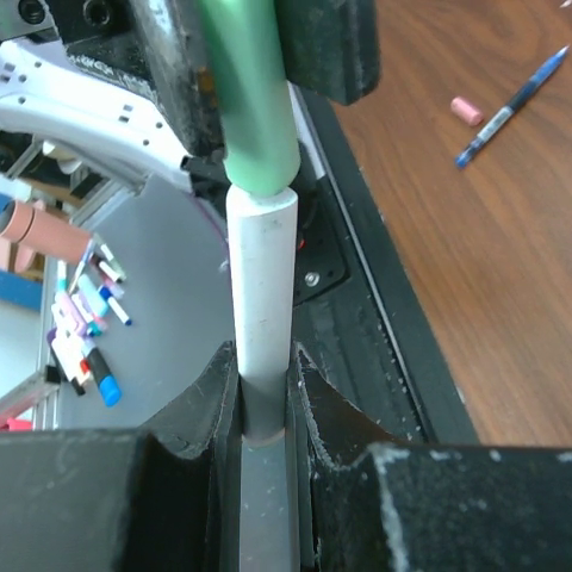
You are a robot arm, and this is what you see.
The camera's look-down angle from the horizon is 47°.
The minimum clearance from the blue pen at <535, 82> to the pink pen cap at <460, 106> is 1.4 centimeters.
